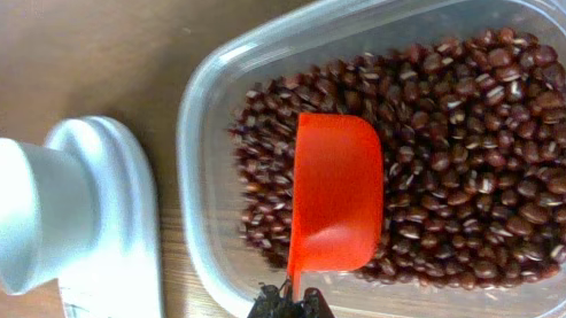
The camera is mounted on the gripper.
### how far the point at column 117, row 116 from the point at column 529, row 60
Give it in inches.
13.2

### how far the point at column 351, row 61 from the point at column 52, row 285
Give it in inches.
18.7

### how far the point at column 138, row 75 from the point at column 286, row 295
Give it in inches.
11.7

### Quick one: depth of the point at column 529, row 60 (inches)?
4.5

### How far from the camera would you say the point at column 269, row 163 is (inches)?
6.8

### Camera-to-point at column 286, row 295 range (inches)?
3.4

